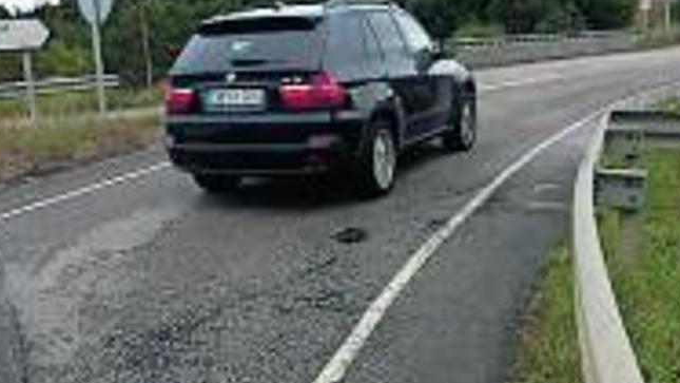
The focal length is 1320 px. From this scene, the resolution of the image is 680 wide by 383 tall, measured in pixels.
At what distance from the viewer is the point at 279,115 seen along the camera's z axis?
35.2ft

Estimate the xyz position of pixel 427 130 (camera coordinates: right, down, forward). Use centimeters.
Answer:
(86, -60, 1302)

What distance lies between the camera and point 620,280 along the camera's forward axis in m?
7.34

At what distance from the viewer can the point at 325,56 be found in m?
10.9

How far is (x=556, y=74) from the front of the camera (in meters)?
31.7

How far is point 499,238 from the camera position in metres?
9.46

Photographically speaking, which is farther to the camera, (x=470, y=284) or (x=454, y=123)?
(x=454, y=123)

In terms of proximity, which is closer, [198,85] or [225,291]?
[225,291]

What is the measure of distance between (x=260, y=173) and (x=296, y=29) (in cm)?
126

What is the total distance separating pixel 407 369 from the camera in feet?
20.5

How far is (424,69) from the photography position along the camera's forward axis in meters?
13.0

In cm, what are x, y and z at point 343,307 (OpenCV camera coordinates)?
(2, 66, 749)

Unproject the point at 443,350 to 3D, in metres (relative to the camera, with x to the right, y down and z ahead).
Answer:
(0.51, 0.79, 6.57)

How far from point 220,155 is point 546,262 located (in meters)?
3.47

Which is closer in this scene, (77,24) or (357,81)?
(357,81)

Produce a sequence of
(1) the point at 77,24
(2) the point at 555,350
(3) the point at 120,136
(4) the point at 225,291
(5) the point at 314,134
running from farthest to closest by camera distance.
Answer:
(1) the point at 77,24 > (3) the point at 120,136 > (5) the point at 314,134 > (4) the point at 225,291 > (2) the point at 555,350

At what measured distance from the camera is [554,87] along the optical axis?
26433mm

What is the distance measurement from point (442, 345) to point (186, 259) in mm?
2899

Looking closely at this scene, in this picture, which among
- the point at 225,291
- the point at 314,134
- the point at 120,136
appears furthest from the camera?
the point at 120,136

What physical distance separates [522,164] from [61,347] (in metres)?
7.51

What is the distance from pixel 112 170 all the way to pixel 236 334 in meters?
7.74

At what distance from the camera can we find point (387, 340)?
6.77 metres

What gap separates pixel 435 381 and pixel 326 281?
7.24 ft
